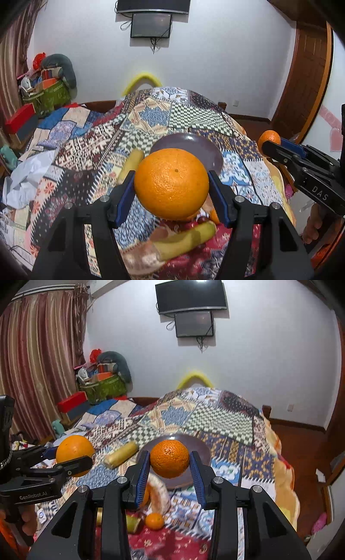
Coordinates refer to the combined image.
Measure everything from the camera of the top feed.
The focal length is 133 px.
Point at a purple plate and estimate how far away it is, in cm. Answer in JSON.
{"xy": [205, 148], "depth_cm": 38.1}
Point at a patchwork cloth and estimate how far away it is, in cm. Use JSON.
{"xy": [91, 151], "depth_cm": 31.4}
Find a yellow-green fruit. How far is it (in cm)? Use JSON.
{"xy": [185, 239], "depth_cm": 15.1}
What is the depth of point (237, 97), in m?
1.653
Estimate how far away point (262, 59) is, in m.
1.259
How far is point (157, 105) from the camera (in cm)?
58.2
